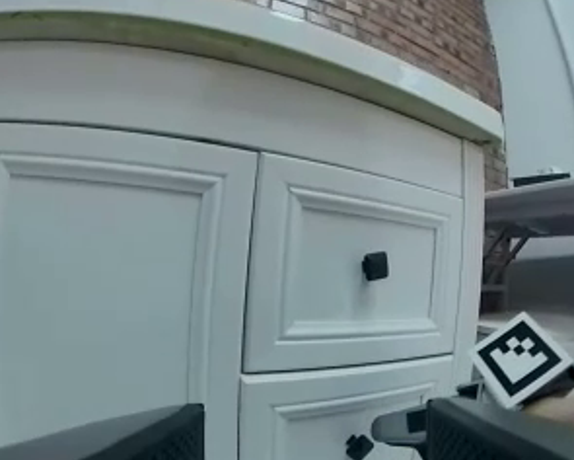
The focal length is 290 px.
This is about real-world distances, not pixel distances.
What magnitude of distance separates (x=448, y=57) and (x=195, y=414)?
1439mm

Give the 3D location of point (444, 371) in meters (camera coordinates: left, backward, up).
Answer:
(-0.211, -0.338, -0.190)

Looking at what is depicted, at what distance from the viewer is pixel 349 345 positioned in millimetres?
301

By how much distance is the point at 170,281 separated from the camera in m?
0.260

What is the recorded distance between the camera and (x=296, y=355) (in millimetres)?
284

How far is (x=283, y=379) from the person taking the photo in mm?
275

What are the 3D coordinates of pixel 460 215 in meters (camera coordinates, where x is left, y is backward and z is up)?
(-0.241, -0.370, 0.023)

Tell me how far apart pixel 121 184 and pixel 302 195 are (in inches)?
6.93

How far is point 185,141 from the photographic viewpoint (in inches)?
10.78

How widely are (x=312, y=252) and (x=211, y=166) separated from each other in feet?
0.437

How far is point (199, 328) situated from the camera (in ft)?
0.862

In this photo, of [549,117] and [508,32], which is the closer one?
[549,117]

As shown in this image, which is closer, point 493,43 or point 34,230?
point 34,230

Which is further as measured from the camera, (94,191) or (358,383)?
(358,383)

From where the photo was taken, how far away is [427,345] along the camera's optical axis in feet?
1.092

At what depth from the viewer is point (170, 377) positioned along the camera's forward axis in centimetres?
25.0

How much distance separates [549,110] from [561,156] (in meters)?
0.223

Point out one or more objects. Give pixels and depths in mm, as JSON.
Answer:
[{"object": "small black knob", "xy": [358, 447], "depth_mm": 278}]
